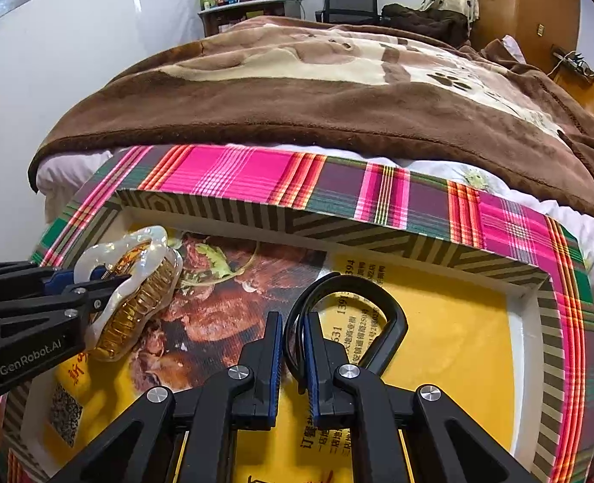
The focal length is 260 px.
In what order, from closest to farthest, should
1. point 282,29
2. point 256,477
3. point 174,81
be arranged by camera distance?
point 256,477, point 174,81, point 282,29

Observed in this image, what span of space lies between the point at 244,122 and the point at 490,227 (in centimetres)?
33.6

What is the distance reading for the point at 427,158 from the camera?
313 millimetres

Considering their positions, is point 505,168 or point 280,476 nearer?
point 280,476

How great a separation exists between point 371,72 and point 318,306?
59.4 centimetres

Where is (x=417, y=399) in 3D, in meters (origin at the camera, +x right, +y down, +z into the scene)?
(0.034, 0.043, 0.058)

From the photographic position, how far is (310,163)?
0.229m

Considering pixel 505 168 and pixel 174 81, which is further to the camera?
pixel 174 81

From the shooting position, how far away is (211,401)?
5.8cm

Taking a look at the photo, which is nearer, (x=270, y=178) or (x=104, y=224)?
(x=104, y=224)

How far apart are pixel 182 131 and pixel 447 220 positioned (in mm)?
370

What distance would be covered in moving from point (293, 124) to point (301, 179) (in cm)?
16.8

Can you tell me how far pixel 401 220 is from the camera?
0.612ft

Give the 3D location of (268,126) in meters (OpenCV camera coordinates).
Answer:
(-0.039, -0.161, 0.341)

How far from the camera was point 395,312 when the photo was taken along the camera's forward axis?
0.122m

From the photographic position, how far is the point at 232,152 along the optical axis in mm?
247

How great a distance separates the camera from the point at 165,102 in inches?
16.82

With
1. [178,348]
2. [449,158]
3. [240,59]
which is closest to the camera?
[178,348]

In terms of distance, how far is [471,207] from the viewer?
0.630ft

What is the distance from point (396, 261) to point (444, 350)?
0.061 metres

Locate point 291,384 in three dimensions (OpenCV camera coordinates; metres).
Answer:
(-0.002, 0.071, 0.118)

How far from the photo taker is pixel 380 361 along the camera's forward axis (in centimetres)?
10.5
